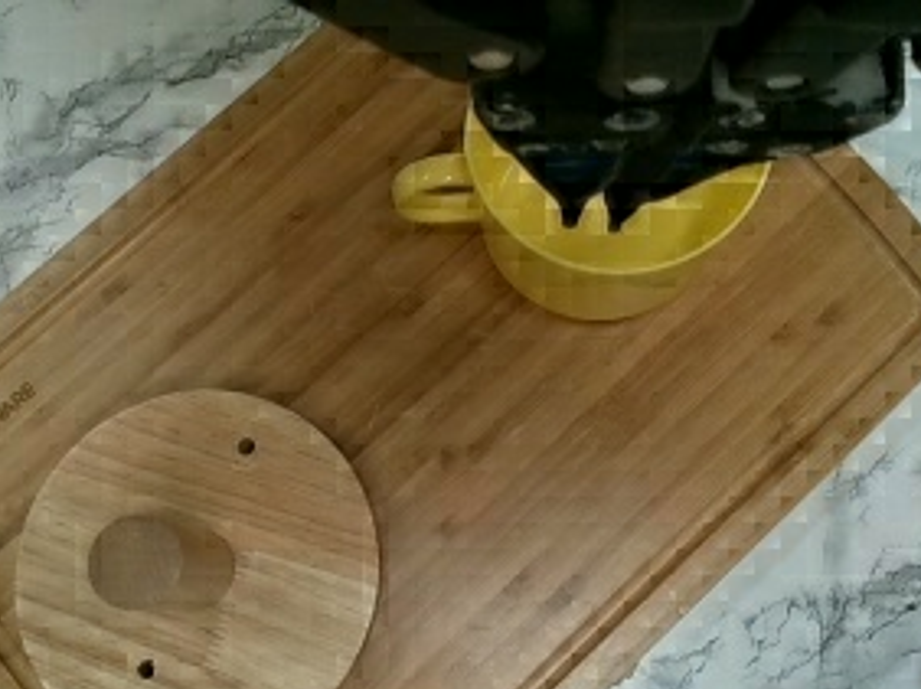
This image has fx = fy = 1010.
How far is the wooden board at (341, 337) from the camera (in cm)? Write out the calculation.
True size ≈ 29.4 cm
Opposite edges: (180, 152), (630, 670)
Size in pixels = √((630 − 180)² + (670 − 152)²) = 686 px
Distance from the camera = focal length × true size / size in pixels = 1010 × 29.4 / 686 = 43.3 cm
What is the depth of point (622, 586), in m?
0.40
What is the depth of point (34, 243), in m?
0.46
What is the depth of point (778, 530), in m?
0.41
